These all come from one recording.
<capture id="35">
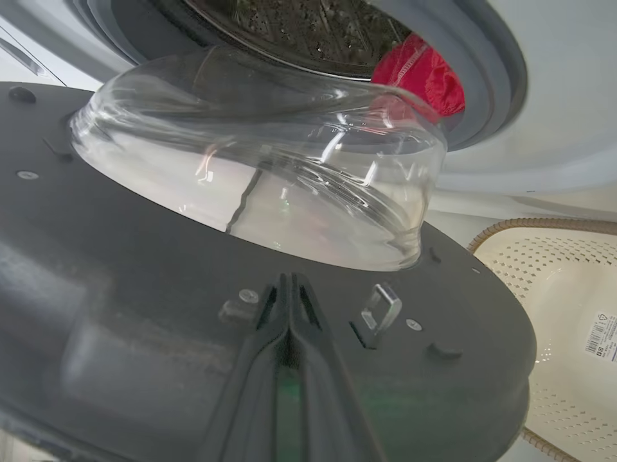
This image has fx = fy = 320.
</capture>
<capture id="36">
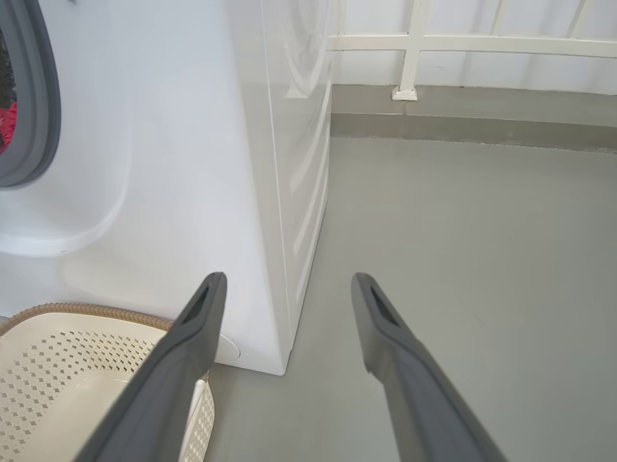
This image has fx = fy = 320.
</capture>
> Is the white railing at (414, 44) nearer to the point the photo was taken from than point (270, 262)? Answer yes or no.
No
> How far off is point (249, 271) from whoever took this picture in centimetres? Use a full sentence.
The camera's distance to point (249, 271) comes out to 25.8 centimeters.
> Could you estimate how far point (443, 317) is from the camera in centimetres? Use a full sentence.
Point (443, 317) lies at roughly 50.2 centimeters from the camera.
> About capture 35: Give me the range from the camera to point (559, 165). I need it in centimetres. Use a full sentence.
From the look of it, point (559, 165) is 25.0 centimeters from the camera.
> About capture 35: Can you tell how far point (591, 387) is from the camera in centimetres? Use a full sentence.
The range from the camera to point (591, 387) is 42.8 centimeters.
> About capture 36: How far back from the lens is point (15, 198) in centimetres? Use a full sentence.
Measured from the camera, point (15, 198) is 27.6 centimeters away.
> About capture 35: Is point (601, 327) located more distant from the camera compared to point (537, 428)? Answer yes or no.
Yes
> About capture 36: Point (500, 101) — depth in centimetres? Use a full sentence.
The range from the camera to point (500, 101) is 90.1 centimeters.
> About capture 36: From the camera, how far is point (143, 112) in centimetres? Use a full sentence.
From the look of it, point (143, 112) is 17.2 centimeters from the camera.
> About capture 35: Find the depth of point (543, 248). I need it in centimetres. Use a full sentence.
Seen from the camera, point (543, 248) lies at a depth of 41.9 centimeters.
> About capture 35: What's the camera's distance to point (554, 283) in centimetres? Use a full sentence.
The z-distance from the camera to point (554, 283) is 44.3 centimeters.
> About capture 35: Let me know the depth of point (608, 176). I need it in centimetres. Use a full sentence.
Point (608, 176) appears at a camera distance of 24.1 centimeters.
